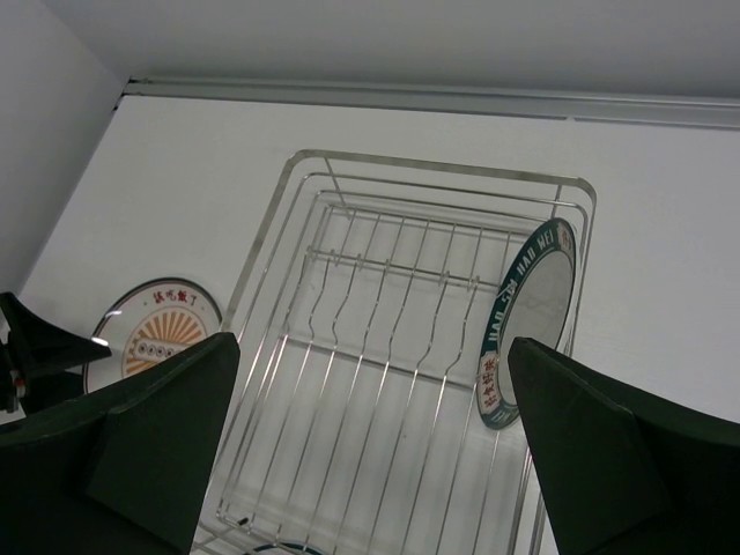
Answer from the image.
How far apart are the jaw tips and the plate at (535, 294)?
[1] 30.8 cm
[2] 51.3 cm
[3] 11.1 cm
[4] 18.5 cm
[1]
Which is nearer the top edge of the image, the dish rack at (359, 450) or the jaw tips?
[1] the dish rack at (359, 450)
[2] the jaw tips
[2]
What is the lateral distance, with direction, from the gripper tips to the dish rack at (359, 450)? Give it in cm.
1.6 cm left
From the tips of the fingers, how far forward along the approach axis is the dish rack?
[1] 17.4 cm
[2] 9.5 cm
[2]
